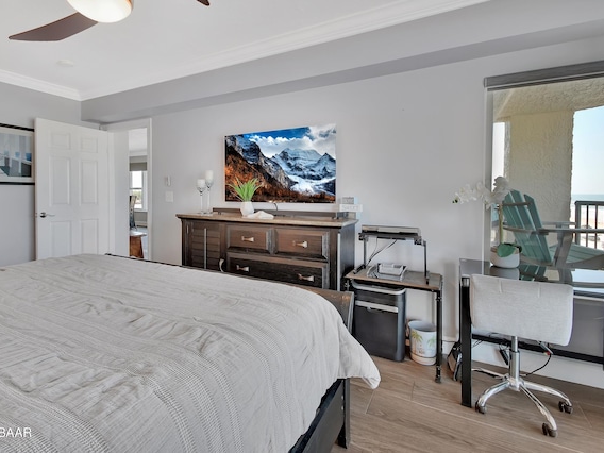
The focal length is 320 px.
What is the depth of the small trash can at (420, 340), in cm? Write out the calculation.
Opposite edges: (422, 320), (423, 365)
Real size ≈ 32.7 cm
Apparent size = √((423 - 422)² + (365 - 320)²) = 45 px
Depth = focal length × real size / apparent size = 320 × 32.7 / 45 = 232.5 cm
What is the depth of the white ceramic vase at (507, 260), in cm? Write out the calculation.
Opposite edges: (490, 258), (520, 258)
Real size ≈ 18.4 cm
Apparent size = 520 - 490 = 30 px
Depth = focal length × real size / apparent size = 320 × 18.4 / 30 = 196.3 cm
